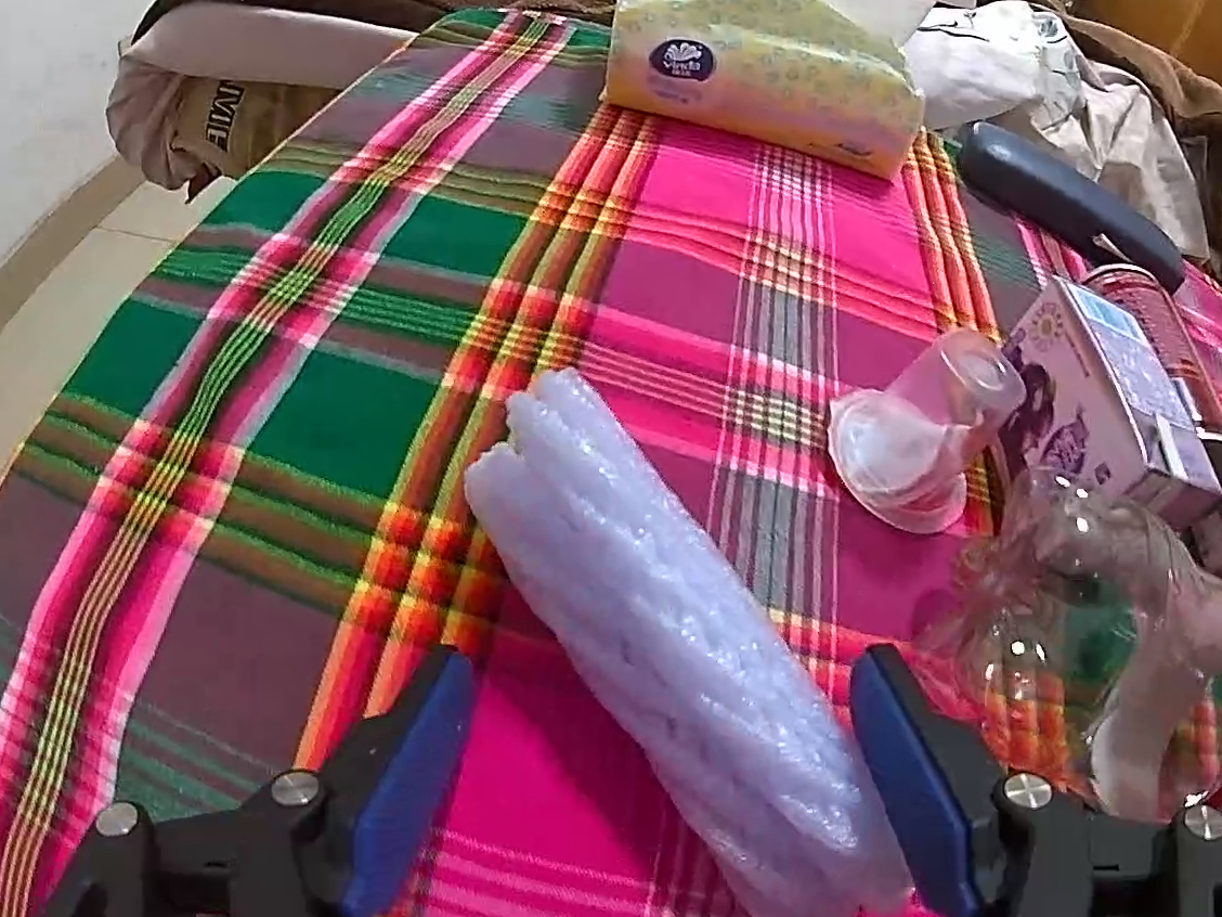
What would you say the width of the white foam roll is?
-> 0.031 meters
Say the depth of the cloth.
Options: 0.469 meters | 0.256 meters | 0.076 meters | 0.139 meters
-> 0.139 meters
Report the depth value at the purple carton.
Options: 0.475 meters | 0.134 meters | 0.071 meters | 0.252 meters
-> 0.134 meters
